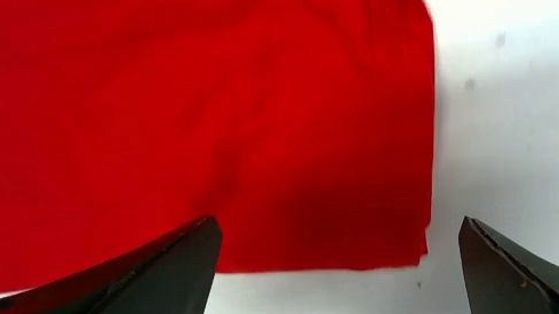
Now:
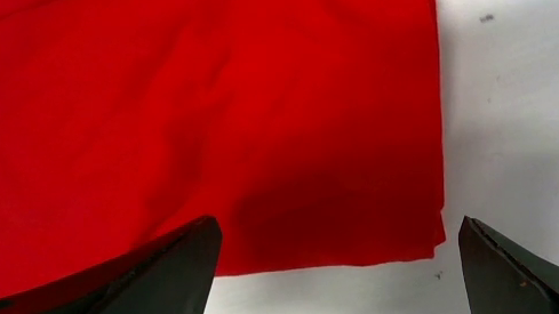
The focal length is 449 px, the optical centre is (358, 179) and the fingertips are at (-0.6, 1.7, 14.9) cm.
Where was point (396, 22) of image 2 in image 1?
[404, 82]
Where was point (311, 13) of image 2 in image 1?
[340, 69]
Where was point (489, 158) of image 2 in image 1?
[468, 188]
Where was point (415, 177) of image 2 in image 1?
[409, 199]
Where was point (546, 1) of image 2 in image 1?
[514, 75]
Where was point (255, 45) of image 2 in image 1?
[293, 89]
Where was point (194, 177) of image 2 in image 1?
[230, 188]
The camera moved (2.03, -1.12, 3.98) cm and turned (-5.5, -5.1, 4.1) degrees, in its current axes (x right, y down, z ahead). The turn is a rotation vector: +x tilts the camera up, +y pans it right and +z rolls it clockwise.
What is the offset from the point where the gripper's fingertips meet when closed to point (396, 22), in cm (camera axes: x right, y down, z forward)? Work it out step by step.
Same point in image 1: (404, 82)
Lens distortion: small
Without the rotation = (404, 82) rotated by (5.5, 5.1, -4.1) degrees = (438, 30)
Disparity in x = 438 − 396 = 42 px
Pixels from centre = 438 − 358 = 80 px
Depth = (focal length × move right − pixels from centre × move ahead) ÷ disparity = (449 × 2.03 − 80 × 3.98) ÷ 42 = (911.47 − 318.4) ÷ 42 = 593.07 ÷ 42 = 14.1 cm
Right of the camera = (x − centre x) × depth ÷ focal length = (396 − 358) × 14.1 ÷ 449 = 1.2 cm
Down from the camera = (y − centre y) × depth ÷ focal length = (22 − 179) × 14.1 ÷ 449 = -4.9 cm
Offset = (right, down, depth) − fingertips = (1.2, -4.9, 14.1) − (-0.6, 1.7, 14.9) = (1.8, -6.6, -0.8) cm
If I closed now, would that point be between the fingertips? no
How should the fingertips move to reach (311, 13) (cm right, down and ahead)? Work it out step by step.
Same point in image 1: (340, 69)
Lens distortion: small
Without the rotation = (340, 69) rotated by (5.5, 5.1, -4.1) degrees = (370, 22)
Disparity in x = 370 − 311 = 59 px
Pixels from centre = 370 − 358 = 12 px
Depth = (focal length × move right − pixels from centre × move ahead) ÷ disparity = (449 × 2.03 − 12 × 3.98) ÷ 59 = (911.47 − 47.76) ÷ 59 = 863.71 ÷ 59 = 14.6 cm
Right of the camera = (x − centre x) × depth ÷ focal length = (311 − 358) × 14.6 ÷ 449 = -1.5 cm
Down from the camera = (y − centre y) × depth ÷ focal length = (13 − 179) × 14.6 ÷ 449 = -5.4 cm
Offset = (right, down, depth) − fingertips = (-1.5, -5.4, 14.6) − (-0.6, 1.7, 14.9) = (-0.9, -7.1, -0.3) cm
If I closed now, would that point be between the fingertips? no
